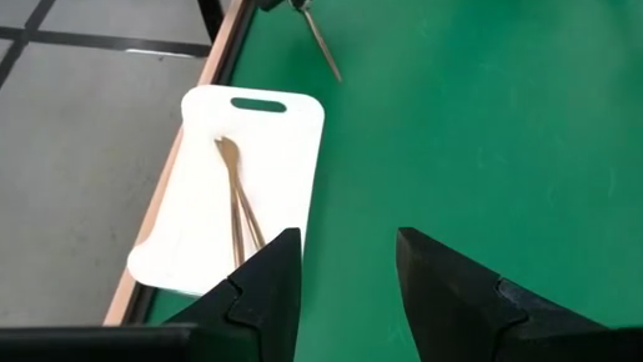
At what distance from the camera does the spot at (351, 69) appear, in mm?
511 mm
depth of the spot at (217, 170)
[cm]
42.8 cm
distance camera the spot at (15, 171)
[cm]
143.9 cm
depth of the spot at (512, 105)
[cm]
48.2 cm
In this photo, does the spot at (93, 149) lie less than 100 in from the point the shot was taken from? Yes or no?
Yes
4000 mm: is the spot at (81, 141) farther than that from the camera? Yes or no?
No
